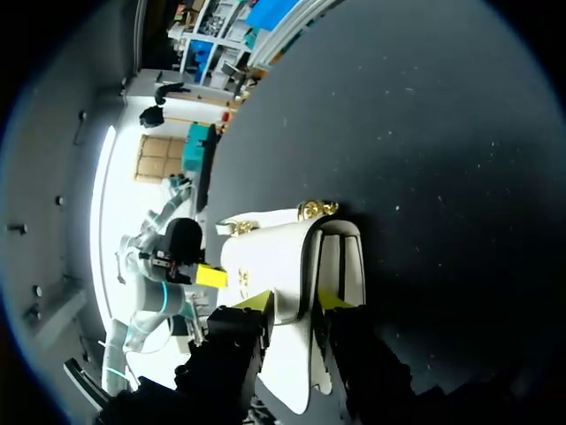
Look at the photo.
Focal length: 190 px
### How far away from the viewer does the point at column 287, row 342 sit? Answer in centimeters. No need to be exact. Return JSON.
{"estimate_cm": 11}

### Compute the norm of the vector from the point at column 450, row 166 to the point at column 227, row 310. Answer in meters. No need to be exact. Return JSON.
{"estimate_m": 0.14}

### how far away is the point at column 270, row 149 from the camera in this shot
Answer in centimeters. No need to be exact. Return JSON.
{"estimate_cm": 25}

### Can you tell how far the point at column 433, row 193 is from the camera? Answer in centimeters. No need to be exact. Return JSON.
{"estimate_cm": 8}

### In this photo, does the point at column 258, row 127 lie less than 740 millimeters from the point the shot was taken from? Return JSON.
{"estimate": true}

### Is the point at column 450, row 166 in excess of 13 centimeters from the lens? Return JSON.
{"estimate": false}

